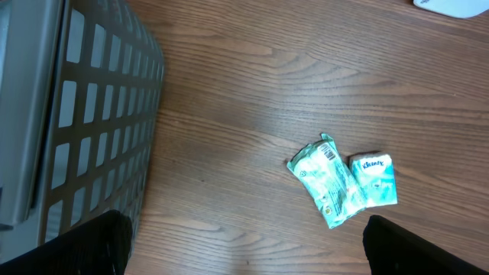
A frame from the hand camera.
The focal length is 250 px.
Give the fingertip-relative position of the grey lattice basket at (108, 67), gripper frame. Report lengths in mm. left by 96; up by 41; forward by 105
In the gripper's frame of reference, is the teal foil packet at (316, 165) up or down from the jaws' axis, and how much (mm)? down by 120
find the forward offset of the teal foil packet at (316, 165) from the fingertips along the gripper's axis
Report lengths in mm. 233
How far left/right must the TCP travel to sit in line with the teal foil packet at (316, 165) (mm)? right by 102
